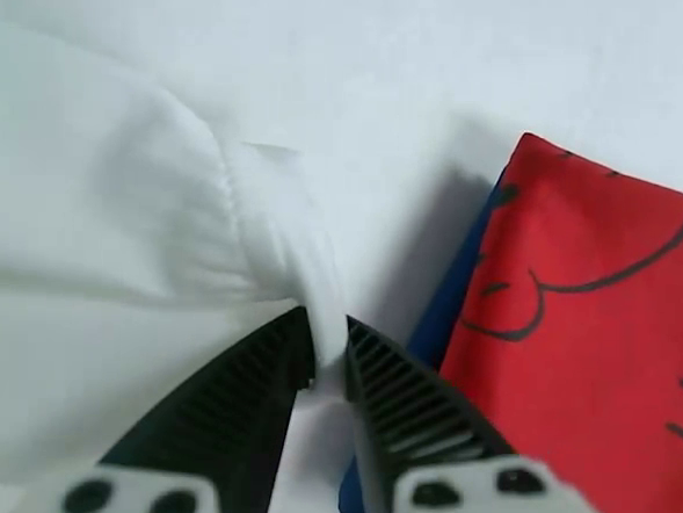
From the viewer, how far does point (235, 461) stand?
80 millimetres

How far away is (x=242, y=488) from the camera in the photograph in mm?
78

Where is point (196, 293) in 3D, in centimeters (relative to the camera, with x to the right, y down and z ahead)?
(-4.0, 1.0, 14.6)

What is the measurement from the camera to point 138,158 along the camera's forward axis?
0.481ft

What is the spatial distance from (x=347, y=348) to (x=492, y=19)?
0.484ft

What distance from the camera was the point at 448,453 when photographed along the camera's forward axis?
3.16 inches

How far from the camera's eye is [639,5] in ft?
0.700

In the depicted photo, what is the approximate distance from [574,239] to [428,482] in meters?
0.101

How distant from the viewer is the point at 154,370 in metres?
0.144

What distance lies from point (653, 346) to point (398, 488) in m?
0.107

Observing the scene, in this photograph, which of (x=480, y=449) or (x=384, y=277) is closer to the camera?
(x=480, y=449)

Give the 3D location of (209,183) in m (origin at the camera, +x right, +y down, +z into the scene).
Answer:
(-0.036, -0.020, 0.142)

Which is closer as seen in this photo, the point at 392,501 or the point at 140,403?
the point at 392,501

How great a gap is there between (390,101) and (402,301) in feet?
0.234

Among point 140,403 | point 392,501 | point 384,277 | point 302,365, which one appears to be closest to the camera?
point 392,501

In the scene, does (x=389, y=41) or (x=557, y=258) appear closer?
(x=557, y=258)

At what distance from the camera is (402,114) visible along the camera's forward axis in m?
0.187

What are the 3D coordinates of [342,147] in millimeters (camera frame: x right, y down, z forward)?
(0, -38, 181)

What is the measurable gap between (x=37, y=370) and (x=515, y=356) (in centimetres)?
12.6

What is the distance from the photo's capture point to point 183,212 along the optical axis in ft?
0.471

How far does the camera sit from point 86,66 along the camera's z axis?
150 mm

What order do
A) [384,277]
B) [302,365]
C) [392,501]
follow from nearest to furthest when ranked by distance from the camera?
[392,501] → [302,365] → [384,277]
